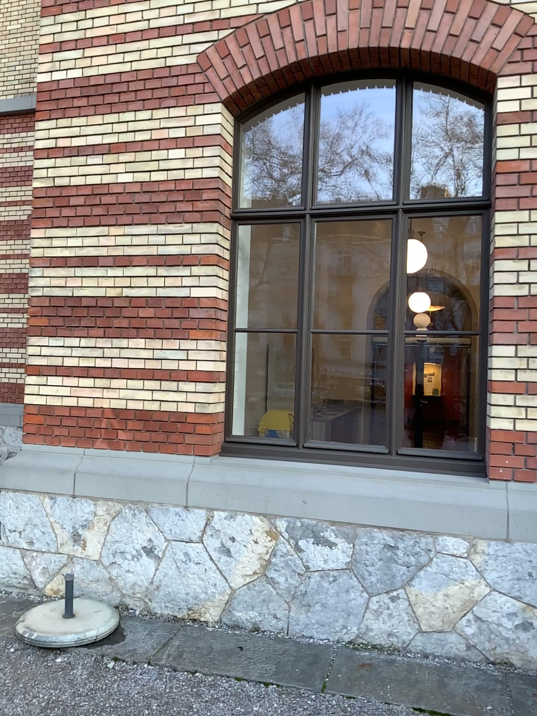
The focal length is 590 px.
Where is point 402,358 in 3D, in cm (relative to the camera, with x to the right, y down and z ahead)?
(87, 5, 382)

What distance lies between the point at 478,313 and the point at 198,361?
5.84ft

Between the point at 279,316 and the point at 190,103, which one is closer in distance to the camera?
the point at 190,103

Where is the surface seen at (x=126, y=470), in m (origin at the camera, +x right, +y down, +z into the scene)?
(-0.94, 0.80, 3.95)

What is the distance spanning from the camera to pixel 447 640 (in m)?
3.34

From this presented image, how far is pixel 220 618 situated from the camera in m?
3.67

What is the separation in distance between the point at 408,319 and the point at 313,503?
1.32 m

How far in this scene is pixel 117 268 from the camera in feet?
13.5

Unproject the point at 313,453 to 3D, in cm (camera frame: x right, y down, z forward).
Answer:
(30, 67, 384)

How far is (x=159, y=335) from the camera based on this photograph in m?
4.02

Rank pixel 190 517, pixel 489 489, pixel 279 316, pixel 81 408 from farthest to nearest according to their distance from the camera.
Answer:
pixel 279 316 > pixel 81 408 > pixel 190 517 > pixel 489 489

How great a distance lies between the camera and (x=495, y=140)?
11.2ft

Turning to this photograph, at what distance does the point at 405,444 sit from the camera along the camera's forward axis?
149 inches

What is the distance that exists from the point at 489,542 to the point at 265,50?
10.9 feet

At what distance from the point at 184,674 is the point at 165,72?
3.72 m

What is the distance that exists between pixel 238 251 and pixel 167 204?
0.68m

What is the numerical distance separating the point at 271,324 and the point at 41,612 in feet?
7.92

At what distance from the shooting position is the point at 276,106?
13.6 ft

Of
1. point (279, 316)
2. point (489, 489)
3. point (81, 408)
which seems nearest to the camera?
point (489, 489)

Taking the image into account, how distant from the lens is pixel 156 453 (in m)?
3.96

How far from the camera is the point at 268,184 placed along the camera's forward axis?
4.50m

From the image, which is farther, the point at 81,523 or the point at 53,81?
the point at 53,81

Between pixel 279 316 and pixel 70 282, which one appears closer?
pixel 70 282
